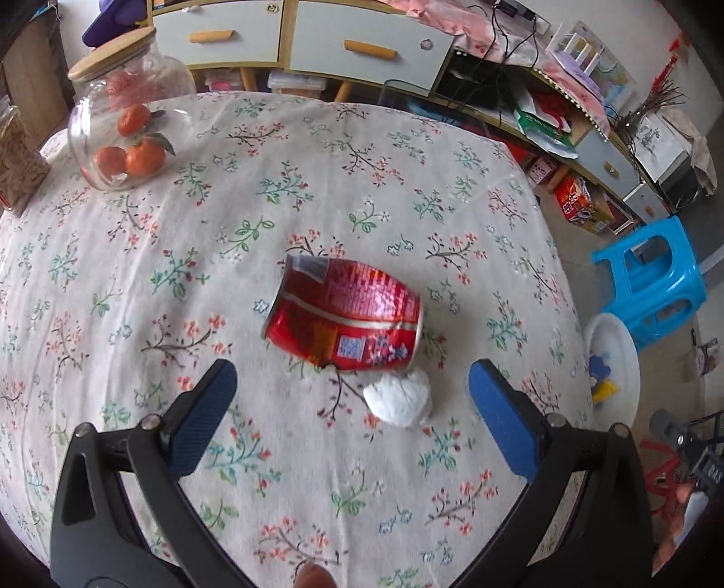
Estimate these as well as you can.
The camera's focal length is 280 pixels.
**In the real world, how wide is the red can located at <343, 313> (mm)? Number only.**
75

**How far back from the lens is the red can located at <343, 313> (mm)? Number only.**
151

